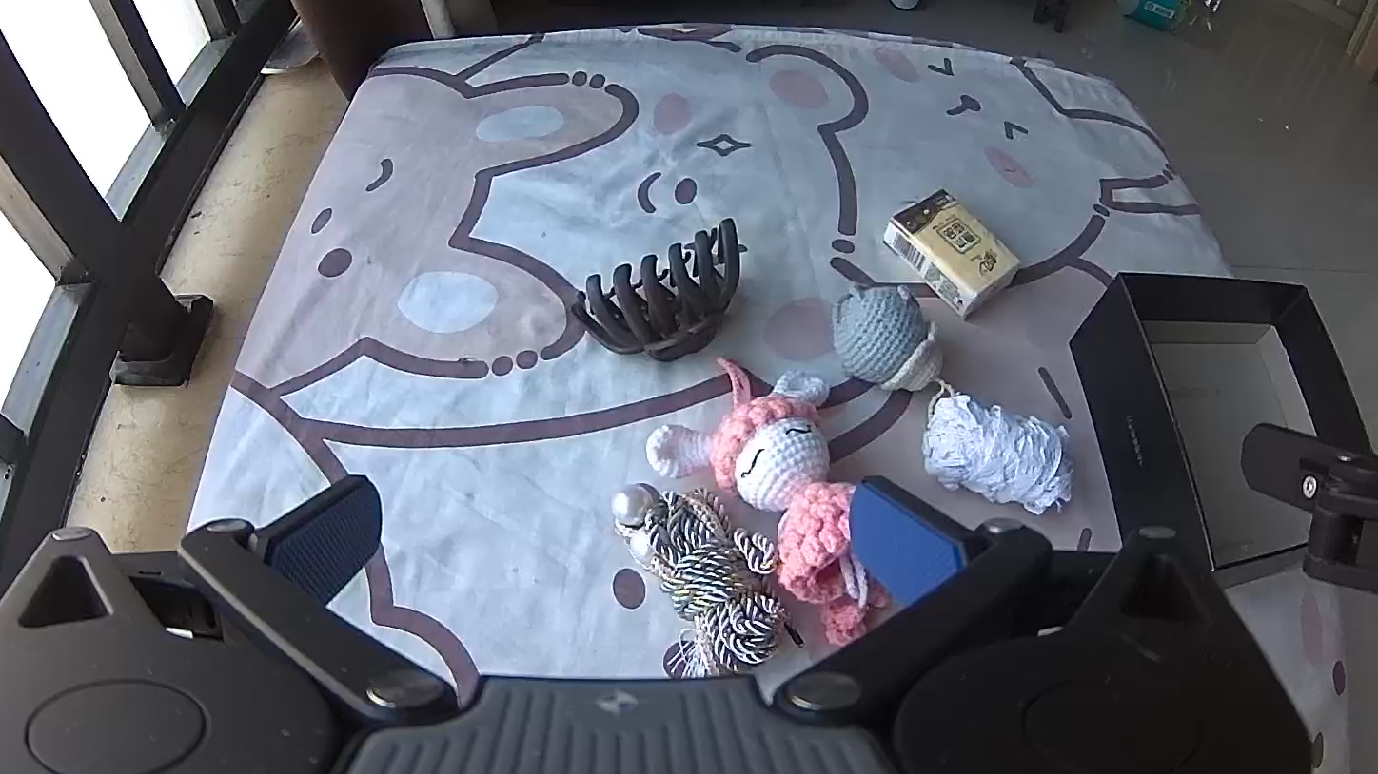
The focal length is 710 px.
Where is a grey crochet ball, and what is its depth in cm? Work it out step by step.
Position in the image: (883, 338)
Edges: (884, 286), (890, 389)
Apparent span = sqrt((890 - 884)^2 + (389 - 286)^2) = 103 px
Physical span: about 5.4 cm
Distance = focal length * physical span / apparent span = 710 * 5.4 / 103 = 37.2 cm
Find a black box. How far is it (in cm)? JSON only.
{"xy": [1185, 363], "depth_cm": 36.1}
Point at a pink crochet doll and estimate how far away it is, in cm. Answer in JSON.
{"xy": [767, 454], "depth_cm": 30.8}
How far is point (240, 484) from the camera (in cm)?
36.5
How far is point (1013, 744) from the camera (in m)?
0.05
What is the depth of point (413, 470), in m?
0.36
